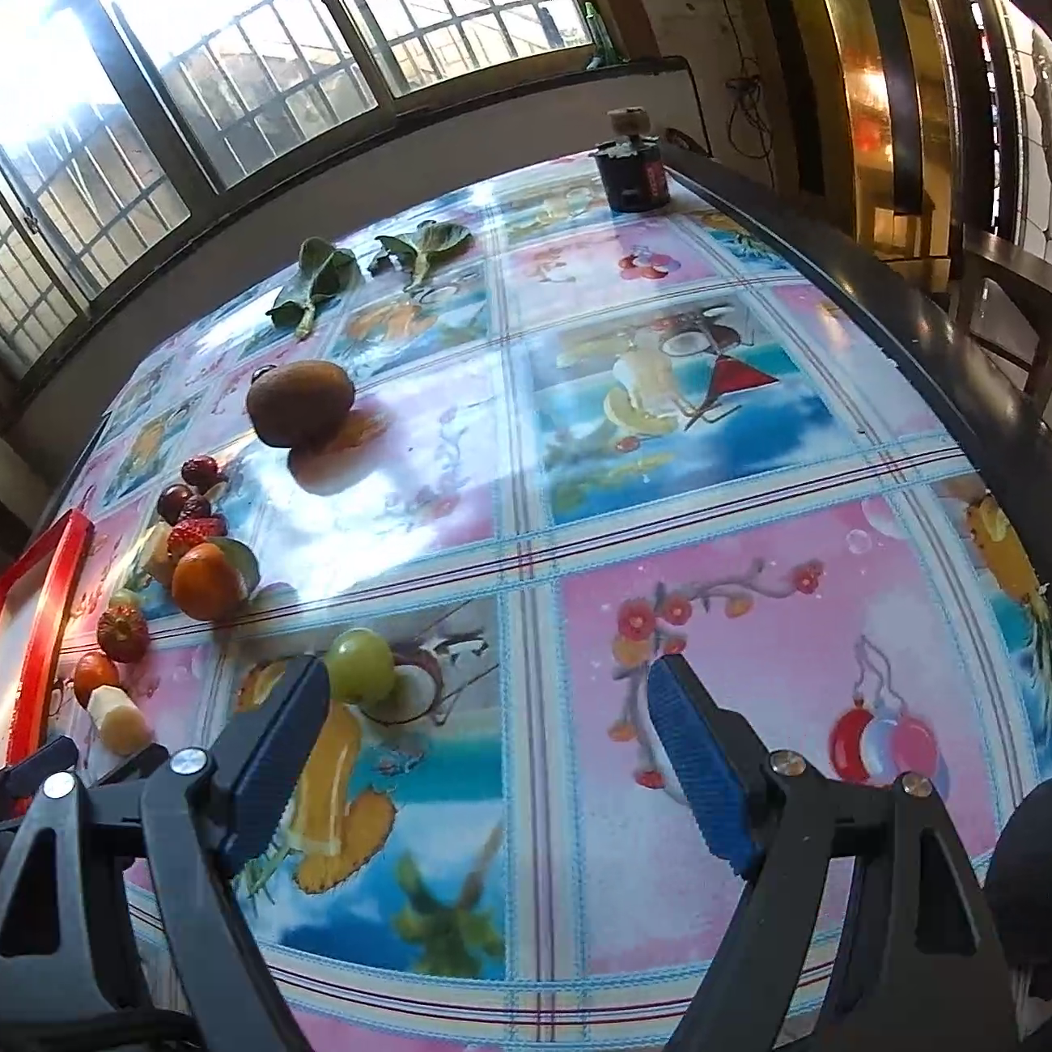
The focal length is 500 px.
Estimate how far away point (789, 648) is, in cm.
11.9
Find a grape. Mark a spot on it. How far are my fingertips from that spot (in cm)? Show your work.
Where the fingertips would meet: pixel (490, 670), depth ≈ 12.9 cm
Grape: pixel (359, 659), depth ≈ 15.0 cm
Forward = object depth − fingertip depth = 15.0 − 12.9 = 2.1 cm
Right of the fingertips ≈ -4.1 cm
Down from the fingertips ≈ 0.3 cm
Straight-line distance = √(forward² + right² + down²) = √(2.1² + (-4.1)² + 0.3²) = 4.6 cm
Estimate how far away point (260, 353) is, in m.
0.412
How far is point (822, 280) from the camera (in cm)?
20.0
